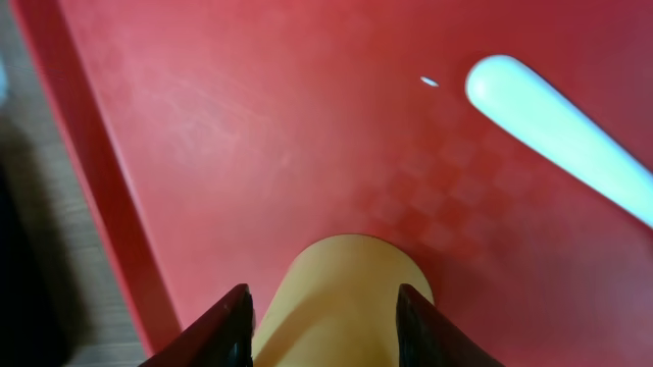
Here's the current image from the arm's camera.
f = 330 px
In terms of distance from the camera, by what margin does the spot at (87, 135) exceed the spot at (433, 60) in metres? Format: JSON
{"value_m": 0.041}
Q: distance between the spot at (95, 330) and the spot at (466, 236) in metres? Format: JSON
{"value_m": 0.238}
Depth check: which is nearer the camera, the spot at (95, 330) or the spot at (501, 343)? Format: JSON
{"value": "spot at (501, 343)"}
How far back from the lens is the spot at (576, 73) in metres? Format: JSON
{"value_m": 0.127}
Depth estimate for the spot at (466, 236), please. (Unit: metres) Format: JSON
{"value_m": 0.148}
